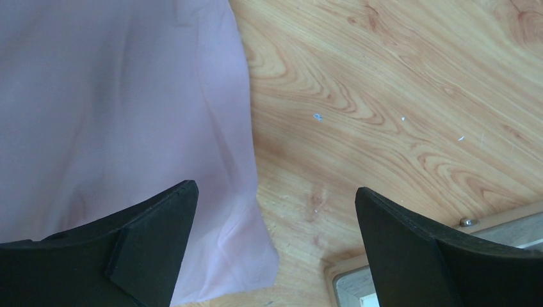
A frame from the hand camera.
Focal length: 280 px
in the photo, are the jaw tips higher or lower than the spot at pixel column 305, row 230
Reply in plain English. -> The jaw tips are higher in the photo.
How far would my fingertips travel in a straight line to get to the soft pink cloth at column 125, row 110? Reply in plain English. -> Distance from the fingertips to the soft pink cloth at column 125, row 110: 0.101 m.
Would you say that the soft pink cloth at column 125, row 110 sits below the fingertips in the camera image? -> No.
